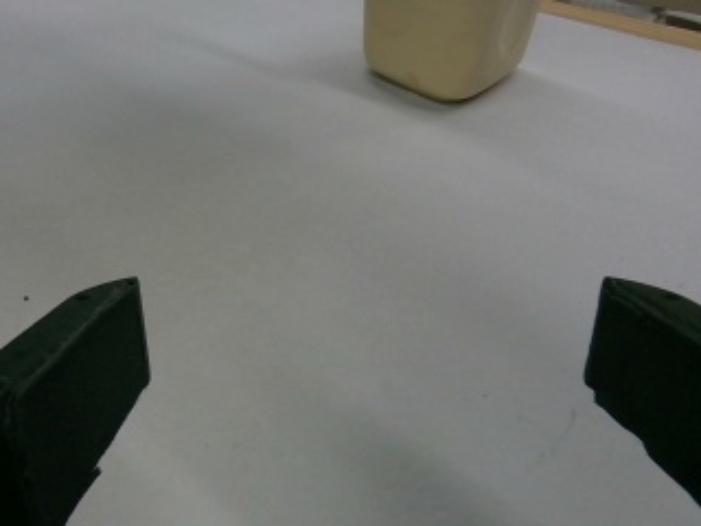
Can you tell how much farther the camera is from point (106, 75) than from point (191, 178)? (Unit: cm) No need to be exact.
Answer:
~7 centimeters
Is point (351, 485) or point (27, 496) the nearer one?
Answer:
point (27, 496)
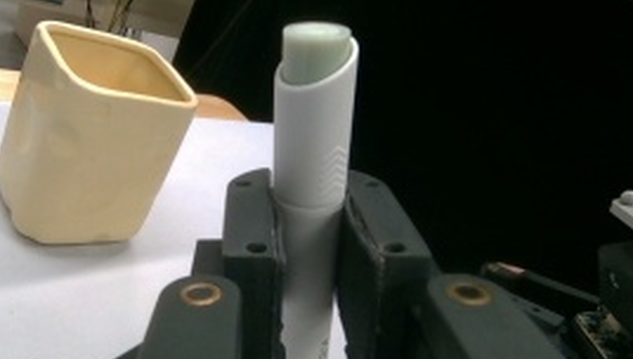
Can you tell how much farther the camera is from point (454, 180) than from point (41, 133)? (Unit: cm) No need to be exact.
Answer:
~104 centimeters
Is point (331, 225) or point (149, 145) the nearer one?
Answer:
point (331, 225)
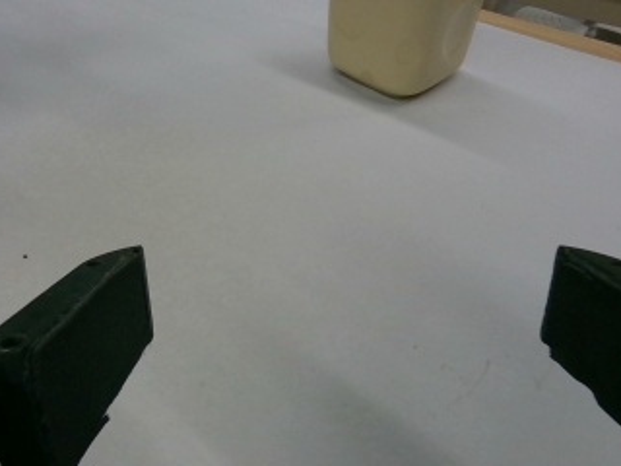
Can you tell how much farther the camera is from point (228, 146) than from point (294, 265)? (Unit: cm) No need to be exact.
Answer:
~6 centimeters
Is point (379, 381) or point (532, 136) the nearer one?
Answer:
point (379, 381)
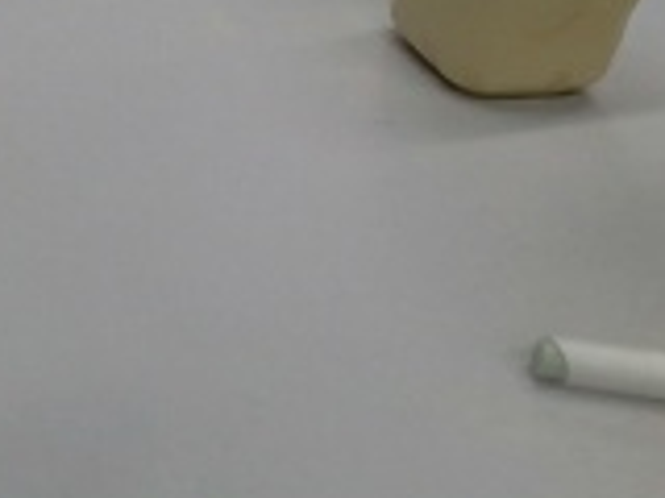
Can you tell how much farther the camera is from point (317, 271) than from point (629, 495)? (Unit: cm) No need to be exact.
Answer:
~5 centimeters
Is point (130, 446) or point (122, 205) the nearer one?
Answer:
point (130, 446)
